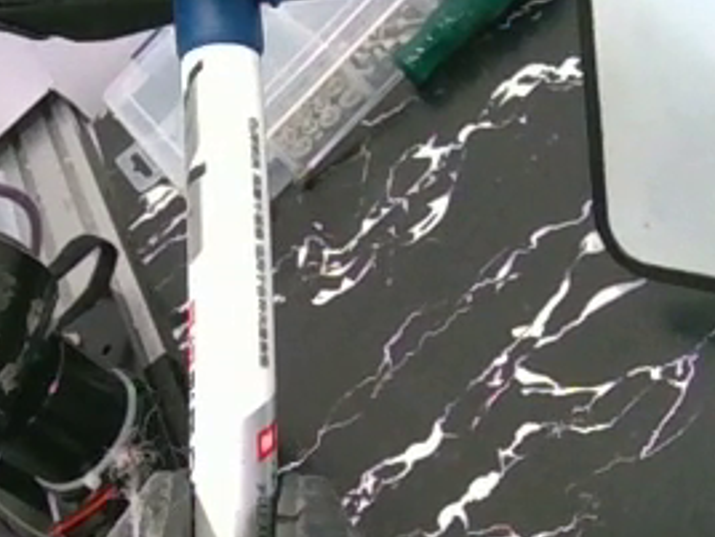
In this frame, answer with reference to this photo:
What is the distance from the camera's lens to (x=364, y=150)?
572 mm

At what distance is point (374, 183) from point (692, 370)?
7.77 inches

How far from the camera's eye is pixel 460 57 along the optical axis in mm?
571

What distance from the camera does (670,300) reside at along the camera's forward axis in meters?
0.428

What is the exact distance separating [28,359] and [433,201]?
190 mm

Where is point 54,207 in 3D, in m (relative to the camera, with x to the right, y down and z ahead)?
(-0.188, -0.037, 0.711)

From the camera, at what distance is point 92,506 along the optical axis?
52.9cm

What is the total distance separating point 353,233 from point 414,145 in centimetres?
5.1

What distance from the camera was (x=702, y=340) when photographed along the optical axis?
1.346 ft

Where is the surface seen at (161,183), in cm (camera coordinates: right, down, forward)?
(-11.2, -4.7, 65.8)

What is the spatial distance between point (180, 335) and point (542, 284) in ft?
0.648

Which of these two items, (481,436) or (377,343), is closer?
(481,436)

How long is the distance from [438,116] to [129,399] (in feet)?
0.647

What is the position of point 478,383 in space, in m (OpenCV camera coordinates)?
(0.047, 0.045, 0.453)

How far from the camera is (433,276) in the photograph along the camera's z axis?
0.498 m

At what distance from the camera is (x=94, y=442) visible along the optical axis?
0.516 m

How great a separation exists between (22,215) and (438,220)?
12.77 inches

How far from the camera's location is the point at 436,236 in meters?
0.511

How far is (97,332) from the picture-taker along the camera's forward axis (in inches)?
23.99
